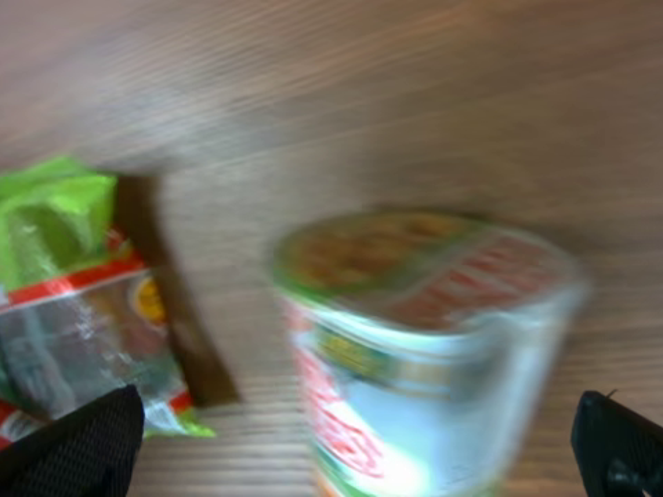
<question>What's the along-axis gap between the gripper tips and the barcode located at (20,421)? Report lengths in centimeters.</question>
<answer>11.1 cm along the approach axis.</answer>
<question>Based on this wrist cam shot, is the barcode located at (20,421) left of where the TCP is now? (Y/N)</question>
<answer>Y</answer>
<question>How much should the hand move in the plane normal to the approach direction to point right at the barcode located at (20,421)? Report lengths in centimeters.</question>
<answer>It's 18.9 cm left and 12.0 cm down in the gripper's frame.</answer>
